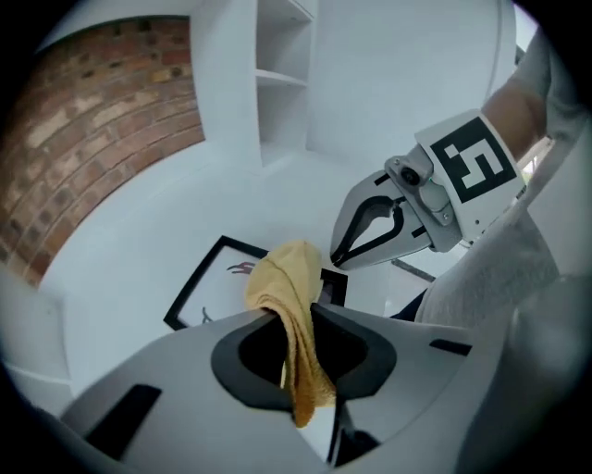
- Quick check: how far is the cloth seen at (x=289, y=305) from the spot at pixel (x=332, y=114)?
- 578 mm
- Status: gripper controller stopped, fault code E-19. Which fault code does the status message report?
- E-19
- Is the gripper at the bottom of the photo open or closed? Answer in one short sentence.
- It is closed on what it is holding.
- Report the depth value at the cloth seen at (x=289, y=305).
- 88 mm
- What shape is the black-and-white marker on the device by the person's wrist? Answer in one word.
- square
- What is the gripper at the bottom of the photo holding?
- a yellow cloth
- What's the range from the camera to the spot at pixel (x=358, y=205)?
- 140 mm
